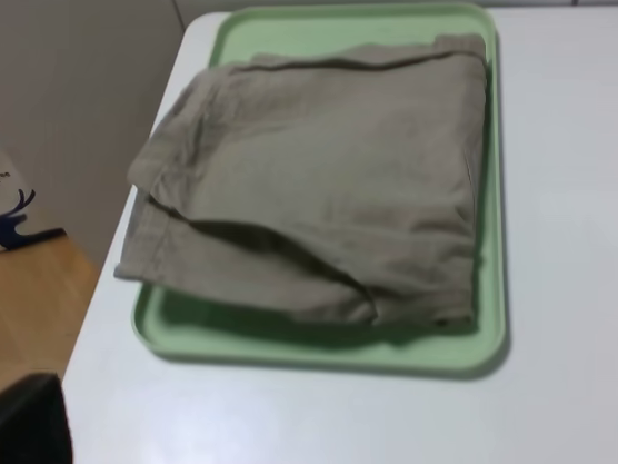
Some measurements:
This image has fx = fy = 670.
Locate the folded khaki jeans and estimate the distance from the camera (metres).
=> column 325, row 189, 0.485 m
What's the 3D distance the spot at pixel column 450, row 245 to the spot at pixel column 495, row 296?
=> Around 0.047 m, point to point.
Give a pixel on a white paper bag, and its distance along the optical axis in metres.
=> There isn't a white paper bag in this view.
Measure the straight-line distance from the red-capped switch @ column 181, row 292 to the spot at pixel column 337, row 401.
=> I don't see any red-capped switch in this image.
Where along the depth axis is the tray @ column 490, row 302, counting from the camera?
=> Estimated at 0.464 m.
